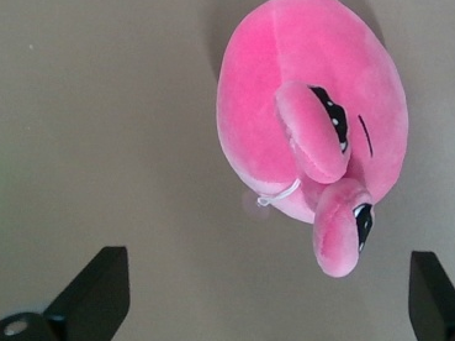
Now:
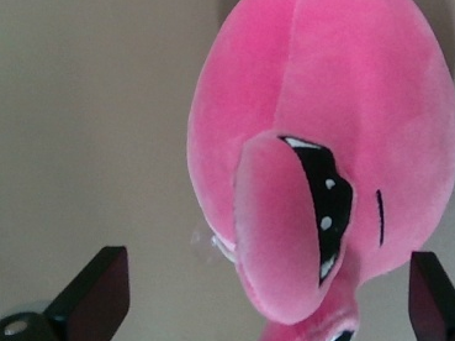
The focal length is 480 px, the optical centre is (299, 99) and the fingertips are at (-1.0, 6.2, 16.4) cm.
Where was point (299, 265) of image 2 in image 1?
[328, 136]
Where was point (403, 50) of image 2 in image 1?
[347, 30]
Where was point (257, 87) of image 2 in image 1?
[264, 74]
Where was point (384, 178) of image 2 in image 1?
[360, 107]
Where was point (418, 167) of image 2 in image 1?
[379, 98]
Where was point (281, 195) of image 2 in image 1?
[307, 102]
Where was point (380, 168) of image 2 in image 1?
[356, 101]
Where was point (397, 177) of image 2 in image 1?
[368, 105]
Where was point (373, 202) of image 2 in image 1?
[358, 122]
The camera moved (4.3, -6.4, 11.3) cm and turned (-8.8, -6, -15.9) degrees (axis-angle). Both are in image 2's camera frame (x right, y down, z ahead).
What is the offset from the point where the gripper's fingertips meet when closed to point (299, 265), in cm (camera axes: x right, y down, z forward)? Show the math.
Same point in image 1: (328, 136)
Lens distortion: small
Corrected for the turn = (328, 136) rotated by (8.8, 6, 15.9) degrees = (377, 77)
Parallax in y = 77 − 265 = -188 px
Pixels from centre = 77 − 99 = -22 px
Depth = (focal length × move down − pixels from centre × move ahead) / parallax = (480 × (-6.4) − (-22) × 11.3) / (-188) = (-3072 − (-248.6)) / (-188) = -2823.4 / (-188) = 15.0 cm
Right of the camera = (x − centre x) × depth / focal length = (299 − 299) × 15.0 / 480 = 0.0 cm
Down from the camera = (y − centre y) × depth / focal length = (265 − 99) × 15.0 / 480 = 5.2 cm
Offset = (right, down, depth) − fingertips = (0.0, 5.2, 15.0) − (-1.0, 6.2, 16.4) = (1.0, -1.0, -1.4) cm
If I closed now, would that point be between the fingertips? maybe
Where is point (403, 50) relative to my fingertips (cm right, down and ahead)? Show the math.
Same point in image 1: (347, 30)
Lens distortion: small
Corrected for the turn = (347, 30) rotated by (8.8, 6, 15.9) degrees = (429, -25)
Parallax in y = -25 − 50 = -75 px
Pixels from centre = -25 − 99 = -124 px
Depth = (focal length × move down − pixels from centre × move ahead) / parallax = (480 × (-6.4) − (-124) × 11.3) / (-75) = (-3072 − (-1401.2)) / (-75) = -1670.8 / (-75) = 22.3 cm
Right of the camera = (x − centre x) × depth / focal length = (403 − 299) × 22.3 / 480 = 4.8 cm
Down from the camera = (y − centre y) × depth / focal length = (50 − 99) × 22.3 / 480 = -2.3 cm
Offset = (right, down, depth) − fingertips = (4.8, -2.3, 22.3) − (-1.0, 6.2, 16.4) = (5.8, -8.5, 5.9) cm
If I closed now, would that point be between the fingertips? no
